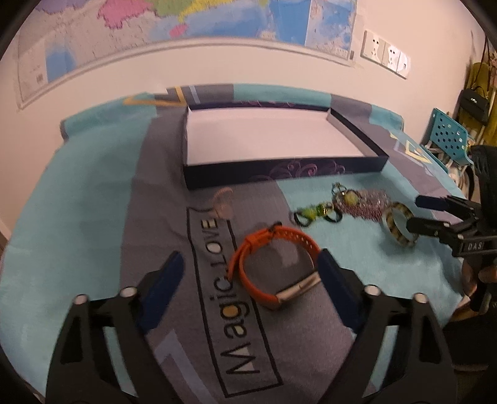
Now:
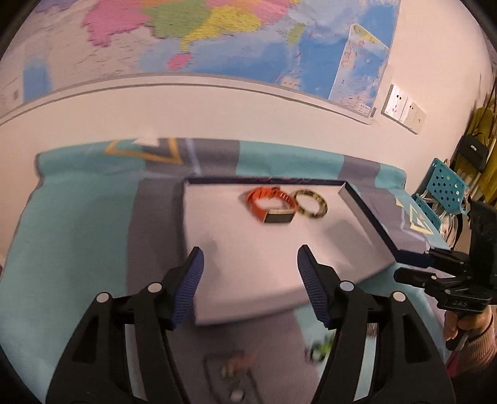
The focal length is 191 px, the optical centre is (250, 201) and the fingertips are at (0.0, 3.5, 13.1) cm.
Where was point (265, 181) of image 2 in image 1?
[254, 104]
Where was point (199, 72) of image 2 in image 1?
[195, 36]
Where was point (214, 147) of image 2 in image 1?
[213, 89]
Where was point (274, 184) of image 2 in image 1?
[263, 107]
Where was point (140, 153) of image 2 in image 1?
[153, 100]
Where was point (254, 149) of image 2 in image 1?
[246, 89]
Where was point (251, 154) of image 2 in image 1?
[244, 92]
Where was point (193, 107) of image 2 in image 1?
[193, 62]
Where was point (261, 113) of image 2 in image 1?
[248, 61]
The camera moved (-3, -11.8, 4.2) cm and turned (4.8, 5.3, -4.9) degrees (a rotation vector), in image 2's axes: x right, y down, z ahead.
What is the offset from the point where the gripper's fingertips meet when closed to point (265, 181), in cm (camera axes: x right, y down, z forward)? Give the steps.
In image 1: (254, 104)
Lens distortion: too large to triangulate
Depth by eye ≈ 28.7 cm
Right of the camera = (x - centre x) · depth / focal length = (265 - 250) · 28.7 / 191 = 2.3 cm
Down from the camera = (y - centre y) · depth / focal length = (181 - 201) · 28.7 / 191 = -3.0 cm
Offset = (right, down, depth) - fingertips = (2.3, -3.0, 28.7) - (0.0, 3.5, 13.1) = (2.3, -6.5, 15.6) cm
Is that point where the fingertips would close? no
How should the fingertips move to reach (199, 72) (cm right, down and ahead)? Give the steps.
In image 1: (195, 36)
Lens distortion: too large to triangulate
Depth by eye ≈ 23.6 cm
Right of the camera ≈ -7.6 cm
Down from the camera ≈ -19.5 cm
Offset = (right, down, depth) - fingertips = (-7.6, -19.5, 23.6) - (0.0, 3.5, 13.1) = (-7.6, -23.0, 10.5) cm
Is that point where the fingertips would close? no
